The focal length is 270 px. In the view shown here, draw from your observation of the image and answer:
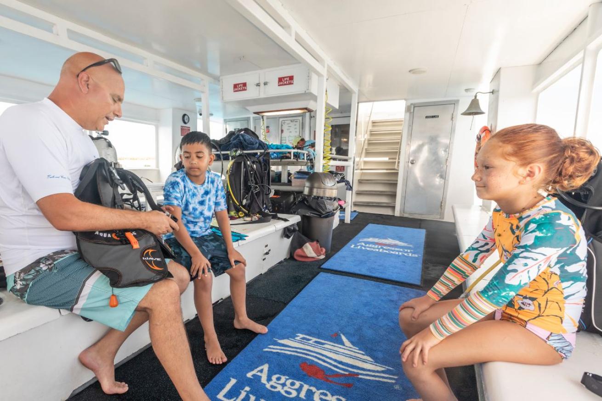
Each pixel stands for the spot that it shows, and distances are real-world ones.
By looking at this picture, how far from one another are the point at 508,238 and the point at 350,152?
4445mm

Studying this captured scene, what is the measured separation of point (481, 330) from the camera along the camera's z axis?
35.6 inches

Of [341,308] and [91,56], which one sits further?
[341,308]

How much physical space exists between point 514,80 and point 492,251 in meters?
4.05

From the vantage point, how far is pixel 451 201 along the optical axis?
581cm

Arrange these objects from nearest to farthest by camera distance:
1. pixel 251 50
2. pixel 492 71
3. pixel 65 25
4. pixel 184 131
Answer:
pixel 65 25 → pixel 251 50 → pixel 492 71 → pixel 184 131

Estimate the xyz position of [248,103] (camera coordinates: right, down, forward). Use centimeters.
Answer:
(-85, -158, 449)

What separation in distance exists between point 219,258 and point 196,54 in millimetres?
3149

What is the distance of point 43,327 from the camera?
3.71 ft

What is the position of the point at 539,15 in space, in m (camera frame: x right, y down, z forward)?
(2.21, -1.72, 2.55)

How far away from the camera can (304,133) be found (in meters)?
6.32

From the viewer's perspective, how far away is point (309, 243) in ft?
10.3

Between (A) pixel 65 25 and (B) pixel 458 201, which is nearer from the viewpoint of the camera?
(A) pixel 65 25

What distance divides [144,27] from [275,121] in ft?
13.7

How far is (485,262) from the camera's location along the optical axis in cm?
196

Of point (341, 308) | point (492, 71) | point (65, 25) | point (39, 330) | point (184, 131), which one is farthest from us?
point (184, 131)

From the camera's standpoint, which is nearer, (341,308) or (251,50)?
(341,308)

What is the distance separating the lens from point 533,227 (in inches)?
33.2

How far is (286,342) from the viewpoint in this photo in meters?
1.63

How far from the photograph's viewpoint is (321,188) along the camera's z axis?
3213mm

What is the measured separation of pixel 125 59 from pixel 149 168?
5301 millimetres

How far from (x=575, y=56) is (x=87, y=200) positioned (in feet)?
13.5

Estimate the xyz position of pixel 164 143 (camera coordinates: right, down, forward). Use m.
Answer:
(-3.86, -1.62, 7.75)
